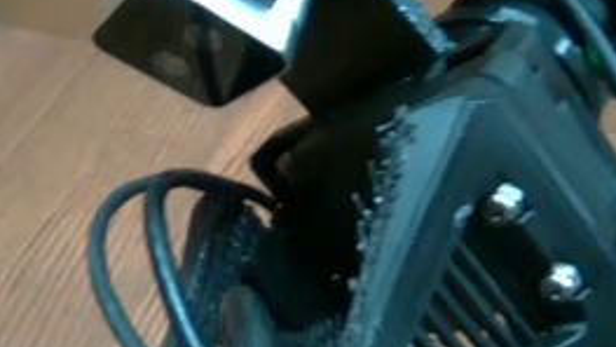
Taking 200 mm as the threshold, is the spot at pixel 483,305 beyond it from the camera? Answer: no
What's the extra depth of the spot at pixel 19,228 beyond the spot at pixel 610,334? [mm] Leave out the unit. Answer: 516
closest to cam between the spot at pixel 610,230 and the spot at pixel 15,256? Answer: spot at pixel 610,230
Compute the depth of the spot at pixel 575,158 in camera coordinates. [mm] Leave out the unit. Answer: 161
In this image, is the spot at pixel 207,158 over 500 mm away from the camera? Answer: yes
